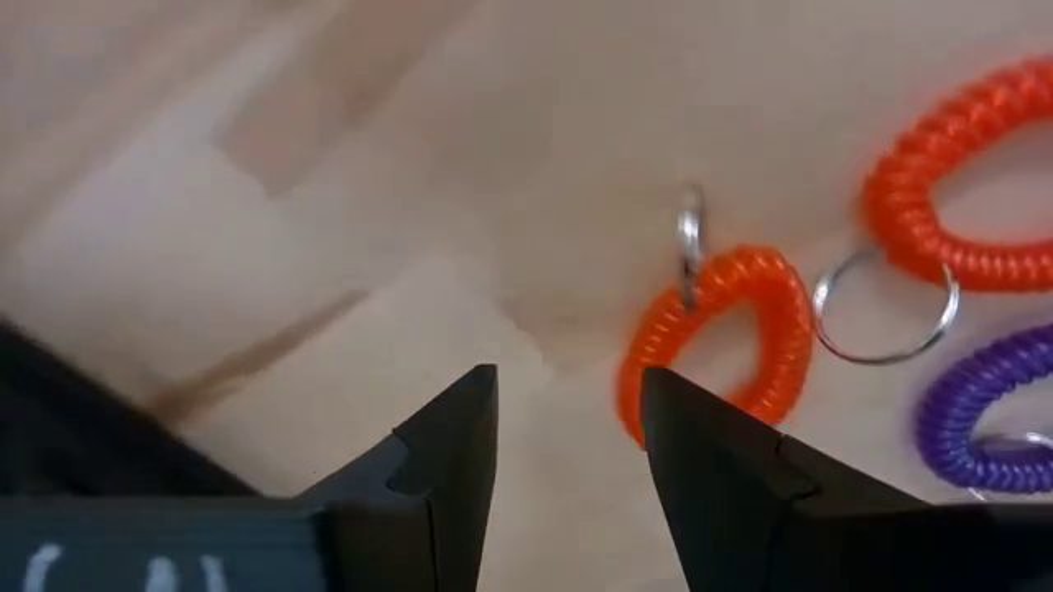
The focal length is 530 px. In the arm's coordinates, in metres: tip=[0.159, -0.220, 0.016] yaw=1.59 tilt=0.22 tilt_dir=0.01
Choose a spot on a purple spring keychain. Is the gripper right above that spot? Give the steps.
Purple spring keychain: at (1011, 362)
Going straight down, the gripper lands at: (573, 326)
Gap right in the image ≈ 0.100 m
Gap up in the image ≈ -0.003 m
Image right, in the arm's axes = (cos(yaw), sin(yaw)) = (cos(1.59), sin(1.59)) = (-0.019, 1.000)
Image up, in the arm's axes = (-sin(yaw), cos(yaw)) = (-1.000, -0.019)
Move = gap right × image right + gap up × image up = 0.100 × (-0.019, 1.000) + (-0.003) × (-1.000, -0.019) = (0.001, 0.100) m
Target = tip + move = (0.159, -0.220) + (0.001, 0.100) = (0.160, -0.120) m
Distance to move = √(0.001² + 0.100²) = 0.100 m
Lined up (within 0.02 m)? 0.100 ≥ 0.02, so no
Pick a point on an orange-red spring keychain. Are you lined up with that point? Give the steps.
Orange-red spring keychain: at (747, 273)
Going straight down, the gripper lands at: (573, 326)
Gap right in the image ≈ 0.035 m
Gap up in the image ≈ 0.019 m
Image right, in the arm's axes = (cos(yaw), sin(yaw)) = (cos(1.59), sin(1.59)) = (-0.019, 1.000)
Image up, in the arm's axes = (-sin(yaw), cos(yaw)) = (-1.000, -0.019)
Move = gap right × image right + gap up × image up = 0.035 × (-0.019, 1.000) + 0.019 × (-1.000, -0.019) = (-0.020, 0.035) m
Target = tip + move = (0.159, -0.220) + (-0.020, 0.035) = (0.139, -0.185) m
Distance to move = √((-0.020)² + 0.035²) = 0.040 m
Lined up (within 0.02 m)? 0.040 ≥ 0.02, so no
